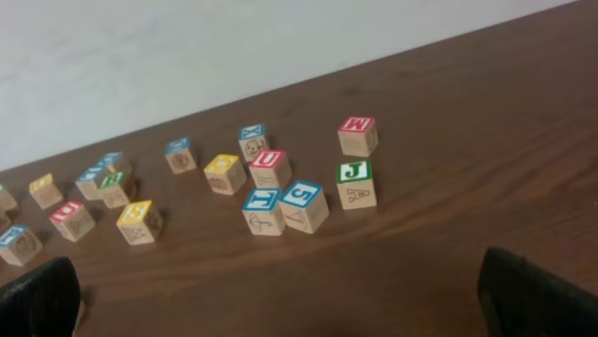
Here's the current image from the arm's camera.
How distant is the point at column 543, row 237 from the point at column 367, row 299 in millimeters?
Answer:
130
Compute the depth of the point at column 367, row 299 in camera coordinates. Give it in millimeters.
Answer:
282
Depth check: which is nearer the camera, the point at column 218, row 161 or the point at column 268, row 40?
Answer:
point at column 218, row 161
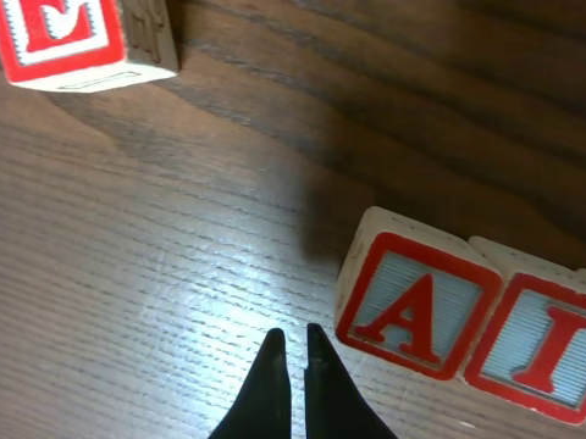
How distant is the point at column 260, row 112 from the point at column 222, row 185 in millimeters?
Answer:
24
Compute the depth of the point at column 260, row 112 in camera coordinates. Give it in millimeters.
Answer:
113
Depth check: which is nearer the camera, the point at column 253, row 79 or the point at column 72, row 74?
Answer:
point at column 72, row 74
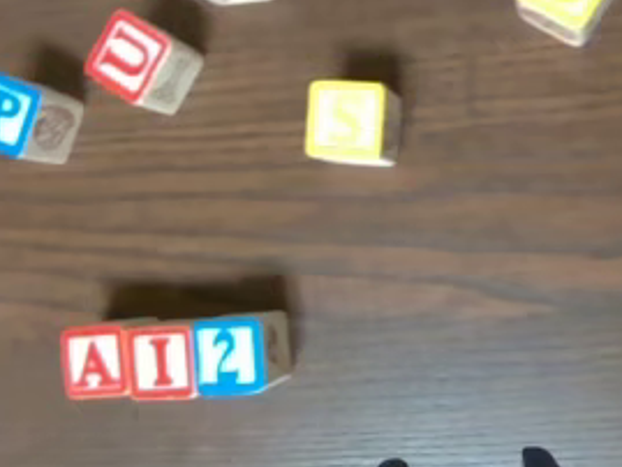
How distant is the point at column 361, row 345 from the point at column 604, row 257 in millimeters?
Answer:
110
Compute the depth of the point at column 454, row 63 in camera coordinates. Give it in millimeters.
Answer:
312
